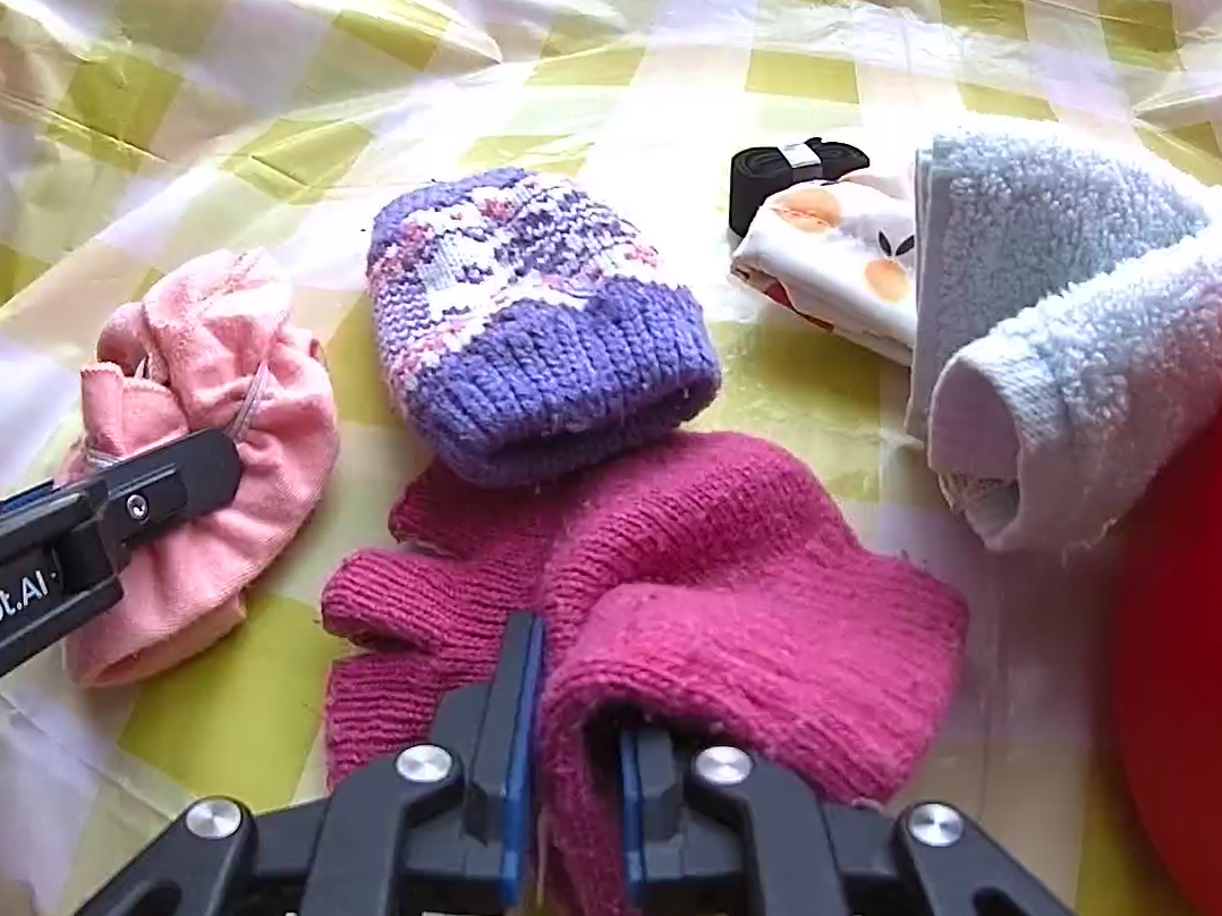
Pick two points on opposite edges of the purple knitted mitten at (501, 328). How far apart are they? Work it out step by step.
True size ≈ 6.6 cm
Edge pixels: (382, 368), (668, 272)
Apparent size = √((668 - 382)² + (368 - 272)²) = 302 px
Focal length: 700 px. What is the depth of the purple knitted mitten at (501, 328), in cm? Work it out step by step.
Distance = focal length · true size / apparent size = 700 · 6.6 / 302 = 15.3 cm
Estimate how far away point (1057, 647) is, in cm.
12.6
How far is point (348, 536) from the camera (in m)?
0.170
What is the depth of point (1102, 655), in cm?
12.1
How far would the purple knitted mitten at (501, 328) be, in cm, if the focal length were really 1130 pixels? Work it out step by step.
Distance = focal length · true size / apparent size = 1130 · 6.6 / 302 = 24.7 cm
